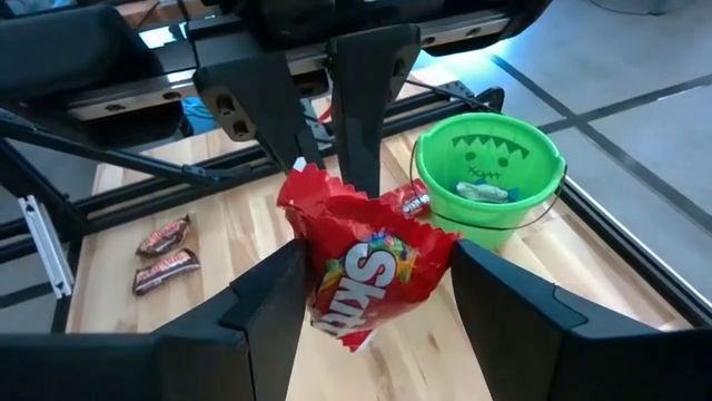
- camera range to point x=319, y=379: 16 inches
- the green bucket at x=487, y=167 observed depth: 21 inches
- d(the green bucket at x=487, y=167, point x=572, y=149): 60 inches
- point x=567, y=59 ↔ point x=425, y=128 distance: 85 inches
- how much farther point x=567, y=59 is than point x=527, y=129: 72 inches
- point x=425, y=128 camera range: 27 inches
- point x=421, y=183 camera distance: 23 inches
